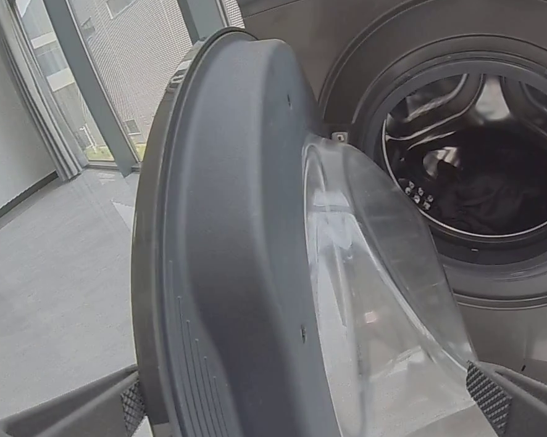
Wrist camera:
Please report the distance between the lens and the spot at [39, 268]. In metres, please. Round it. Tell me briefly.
1.7 meters from the camera.

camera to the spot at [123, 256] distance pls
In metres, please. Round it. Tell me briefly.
1.5 meters.

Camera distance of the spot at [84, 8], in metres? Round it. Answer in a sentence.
It's 1.8 meters away.

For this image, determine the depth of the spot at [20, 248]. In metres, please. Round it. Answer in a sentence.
It's 2.0 meters away.

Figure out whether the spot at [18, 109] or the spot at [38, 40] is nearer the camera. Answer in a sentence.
The spot at [38, 40] is closest.

